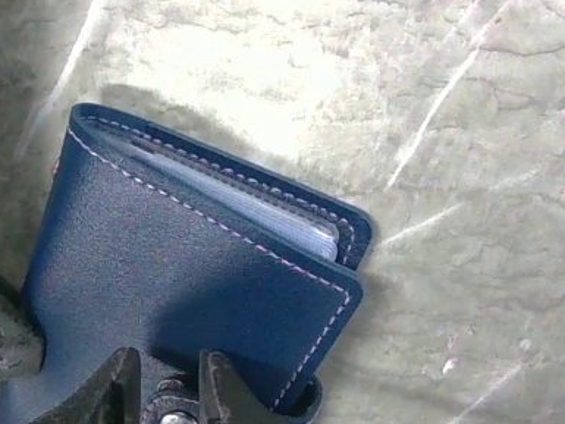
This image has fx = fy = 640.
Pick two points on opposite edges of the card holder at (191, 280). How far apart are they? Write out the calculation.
True span ≈ 8.0 cm
Edge pixels: (24, 287), (321, 403)
Apparent span = √((321 - 24)² + (403 - 287)²) = 319 px
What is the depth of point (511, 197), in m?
0.13
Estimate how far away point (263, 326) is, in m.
0.14
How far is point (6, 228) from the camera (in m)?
0.18
